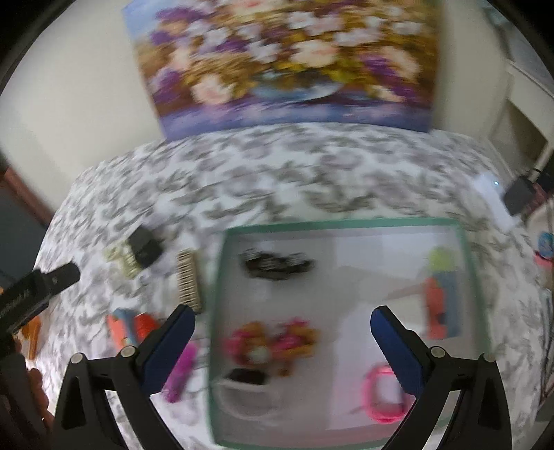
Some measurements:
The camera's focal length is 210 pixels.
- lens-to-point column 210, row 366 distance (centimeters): 16.9
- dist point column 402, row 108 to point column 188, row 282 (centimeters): 47.2
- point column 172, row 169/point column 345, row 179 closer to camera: point column 345, row 179
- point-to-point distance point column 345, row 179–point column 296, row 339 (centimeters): 22.2
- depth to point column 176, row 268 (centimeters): 25.3
